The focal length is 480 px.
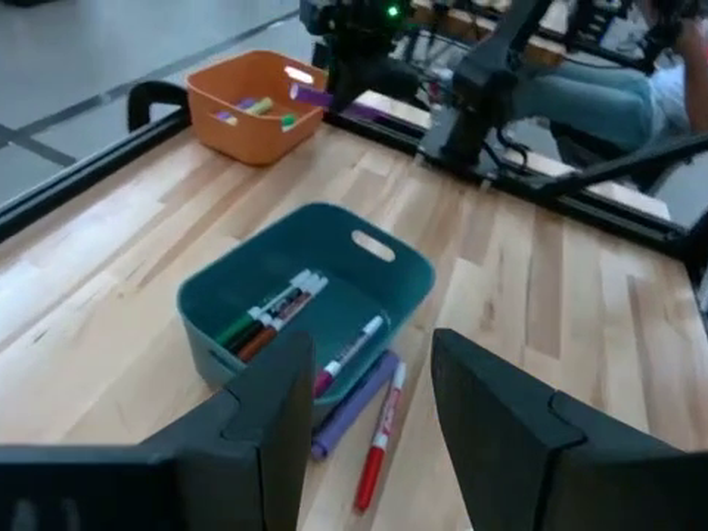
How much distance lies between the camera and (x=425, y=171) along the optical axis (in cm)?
73.2

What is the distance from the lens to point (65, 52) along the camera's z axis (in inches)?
104.45

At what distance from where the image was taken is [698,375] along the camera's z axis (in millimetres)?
537

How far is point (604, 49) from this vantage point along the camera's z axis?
73.04 inches

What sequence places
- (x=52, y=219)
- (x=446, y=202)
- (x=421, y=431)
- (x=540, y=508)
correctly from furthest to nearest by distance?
(x=446, y=202) > (x=52, y=219) > (x=421, y=431) > (x=540, y=508)

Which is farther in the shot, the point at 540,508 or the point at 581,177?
the point at 581,177

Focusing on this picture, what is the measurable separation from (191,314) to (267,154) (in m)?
0.314

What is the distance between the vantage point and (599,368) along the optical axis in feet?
1.669

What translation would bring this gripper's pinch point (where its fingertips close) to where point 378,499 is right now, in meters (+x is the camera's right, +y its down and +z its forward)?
(0.011, 0.152, 0.239)

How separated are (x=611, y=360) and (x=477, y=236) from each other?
0.216 metres

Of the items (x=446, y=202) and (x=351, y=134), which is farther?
(x=351, y=134)

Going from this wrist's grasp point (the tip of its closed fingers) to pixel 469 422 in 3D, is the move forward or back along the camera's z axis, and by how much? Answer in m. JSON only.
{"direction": "back", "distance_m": 0.025}

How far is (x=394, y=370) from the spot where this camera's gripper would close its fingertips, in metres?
0.331

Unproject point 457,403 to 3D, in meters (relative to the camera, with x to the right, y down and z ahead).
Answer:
(0.019, 0.026, 0.090)

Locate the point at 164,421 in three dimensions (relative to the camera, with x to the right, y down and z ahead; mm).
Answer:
(-143, 117, 352)

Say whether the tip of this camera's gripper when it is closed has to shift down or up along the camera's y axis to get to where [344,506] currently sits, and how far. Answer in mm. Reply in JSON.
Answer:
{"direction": "down", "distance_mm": 153}

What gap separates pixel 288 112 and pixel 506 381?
73.3 cm

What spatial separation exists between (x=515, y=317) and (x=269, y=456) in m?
0.512

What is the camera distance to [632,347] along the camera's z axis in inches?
21.50

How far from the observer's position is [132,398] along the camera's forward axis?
35.9 centimetres

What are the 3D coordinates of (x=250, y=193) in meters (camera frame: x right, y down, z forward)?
(-0.128, -0.088, 0.584)

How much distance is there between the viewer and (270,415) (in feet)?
0.212

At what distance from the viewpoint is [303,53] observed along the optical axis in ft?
11.084

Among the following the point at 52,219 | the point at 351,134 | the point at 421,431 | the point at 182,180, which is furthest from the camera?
the point at 351,134

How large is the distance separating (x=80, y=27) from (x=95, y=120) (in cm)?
119.8

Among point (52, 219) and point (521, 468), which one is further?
point (52, 219)

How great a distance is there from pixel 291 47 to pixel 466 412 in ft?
12.119
